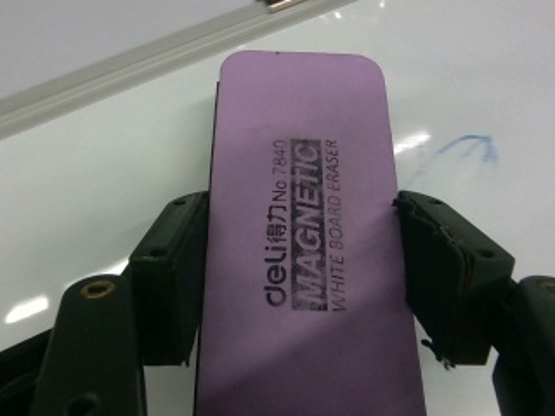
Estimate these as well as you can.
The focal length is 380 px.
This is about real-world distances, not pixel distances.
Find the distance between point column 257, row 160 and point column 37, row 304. 8.7 centimeters
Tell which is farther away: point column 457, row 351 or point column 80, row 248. point column 80, row 248
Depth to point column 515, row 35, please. 15.8 centimeters
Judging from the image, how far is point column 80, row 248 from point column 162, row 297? 7.3 centimeters
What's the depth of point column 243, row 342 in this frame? 7.7 centimeters
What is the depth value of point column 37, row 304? 11.7 centimeters
